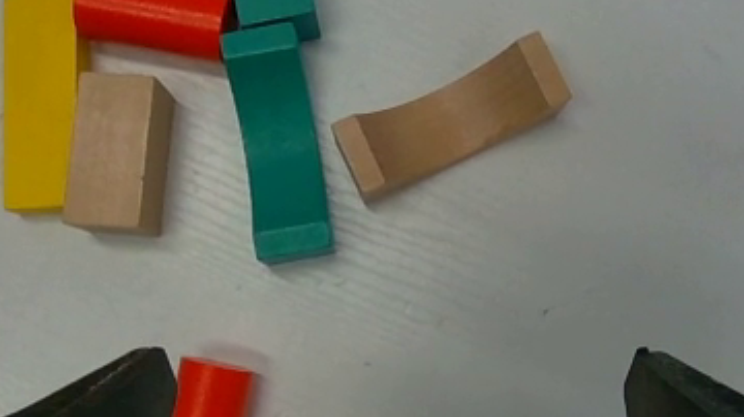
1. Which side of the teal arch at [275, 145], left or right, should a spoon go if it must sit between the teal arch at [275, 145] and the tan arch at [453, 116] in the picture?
right
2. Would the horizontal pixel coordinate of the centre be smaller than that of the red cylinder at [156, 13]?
no
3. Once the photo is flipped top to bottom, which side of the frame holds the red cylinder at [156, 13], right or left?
left
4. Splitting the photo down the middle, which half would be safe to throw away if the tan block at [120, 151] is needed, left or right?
right
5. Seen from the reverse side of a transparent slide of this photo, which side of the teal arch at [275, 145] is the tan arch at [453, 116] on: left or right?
left
